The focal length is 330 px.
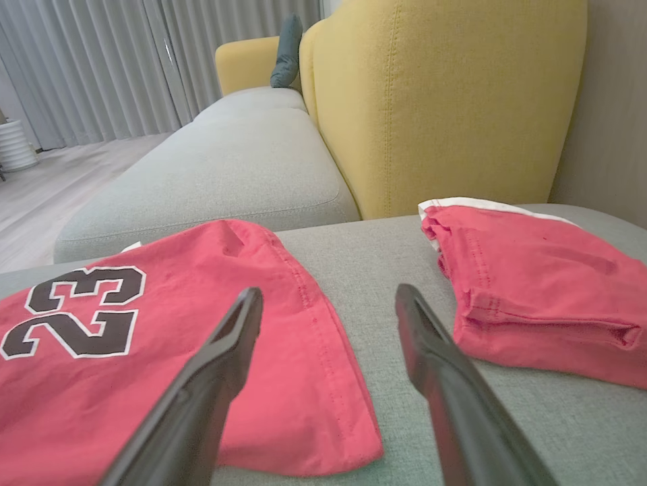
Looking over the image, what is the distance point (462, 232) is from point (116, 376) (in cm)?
25.6

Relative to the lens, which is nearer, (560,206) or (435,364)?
(435,364)

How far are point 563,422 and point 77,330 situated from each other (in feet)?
1.00

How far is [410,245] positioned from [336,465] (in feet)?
0.76

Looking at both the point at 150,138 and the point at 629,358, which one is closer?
the point at 629,358

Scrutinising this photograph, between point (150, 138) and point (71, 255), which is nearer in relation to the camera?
point (71, 255)

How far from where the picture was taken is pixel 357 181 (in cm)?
63.5

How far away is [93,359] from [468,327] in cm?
24.2

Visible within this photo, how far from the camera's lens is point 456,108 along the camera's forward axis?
0.47 meters

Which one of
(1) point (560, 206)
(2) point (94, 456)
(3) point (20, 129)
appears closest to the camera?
(2) point (94, 456)

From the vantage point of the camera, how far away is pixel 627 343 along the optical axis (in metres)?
0.17

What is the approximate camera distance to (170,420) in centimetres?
6.2

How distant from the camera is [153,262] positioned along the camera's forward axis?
0.935 ft

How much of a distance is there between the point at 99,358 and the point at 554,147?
2.065ft

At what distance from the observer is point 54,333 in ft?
0.71

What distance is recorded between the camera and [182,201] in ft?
2.00

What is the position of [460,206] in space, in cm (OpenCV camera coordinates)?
(12.3, -3.3, 30.0)

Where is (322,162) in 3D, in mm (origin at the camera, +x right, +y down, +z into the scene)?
(-2, -180, 763)

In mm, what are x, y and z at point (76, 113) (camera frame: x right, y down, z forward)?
(-2491, -1302, 3393)

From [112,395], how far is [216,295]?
0.10 meters

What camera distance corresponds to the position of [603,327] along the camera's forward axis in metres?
0.18

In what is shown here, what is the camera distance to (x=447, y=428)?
66mm

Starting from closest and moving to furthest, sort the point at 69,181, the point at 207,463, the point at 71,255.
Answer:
the point at 207,463 → the point at 71,255 → the point at 69,181
